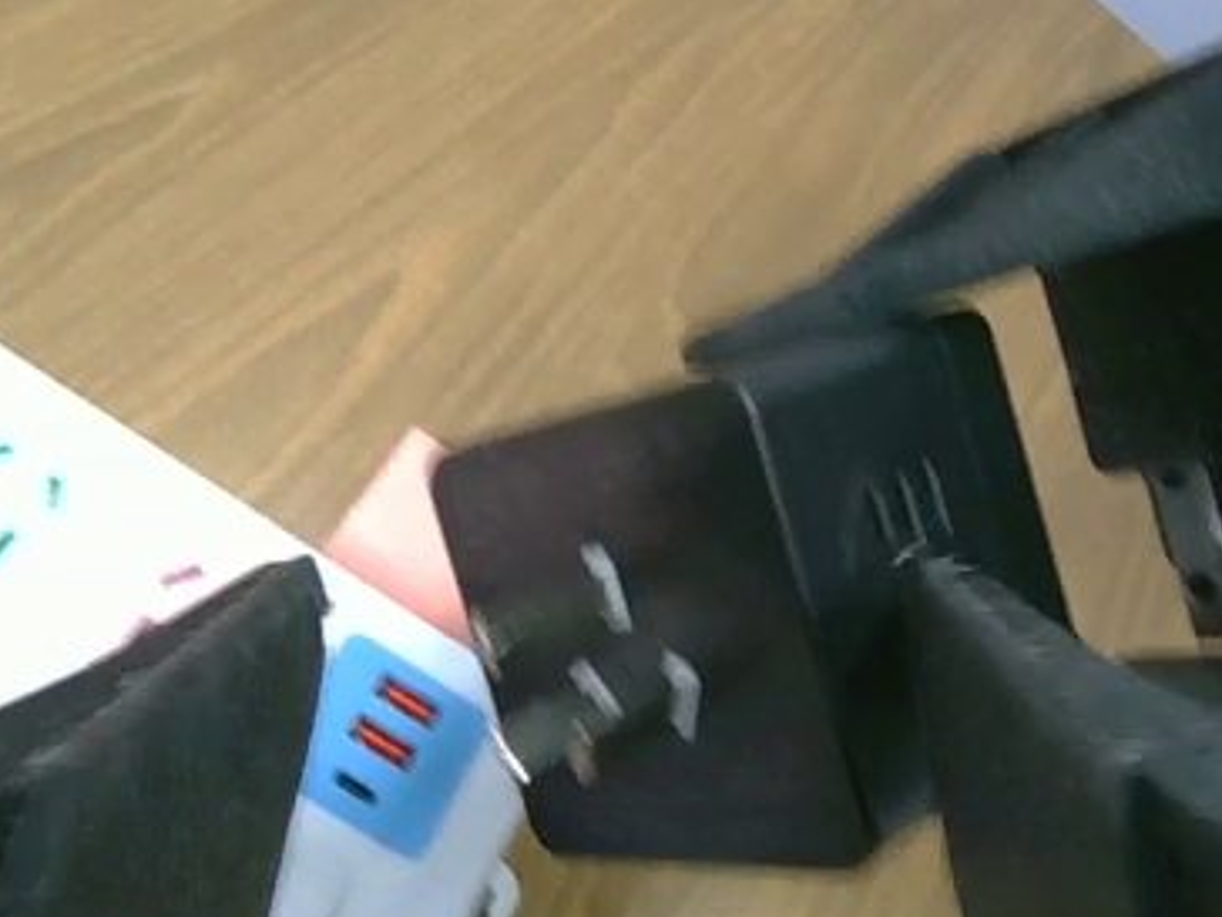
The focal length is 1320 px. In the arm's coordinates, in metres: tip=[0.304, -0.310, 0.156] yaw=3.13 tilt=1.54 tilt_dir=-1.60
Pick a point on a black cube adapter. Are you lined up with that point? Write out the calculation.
Black cube adapter: pixel (736, 515)
Going straight down, the gripper lands at: (519, 695)
Offset right in the picture ≈ 0.010 m
Offset up in the picture ≈ 0.005 m
Picture right, in the arm's axes = (cos(yaw), sin(yaw)) = (cos(3.13), sin(3.13)) = (-1.000, 0.012)
Picture up, in the arm's axes = (-sin(yaw), cos(yaw)) = (-0.012, -1.000)
Move = offset right × picture right + offset up × picture up = 0.010 × (-1.000, 0.012) + 0.005 × (-0.012, -1.000) = (-0.010, -0.005) m
Goal = tip + move = (0.304, -0.310) + (-0.010, -0.005) = (0.294, -0.315) m
Distance to move = √((-0.010)² + (-0.005)²) = 0.011 m
Lined up (within 0.02 m)? 0.011 < 0.02, so yes
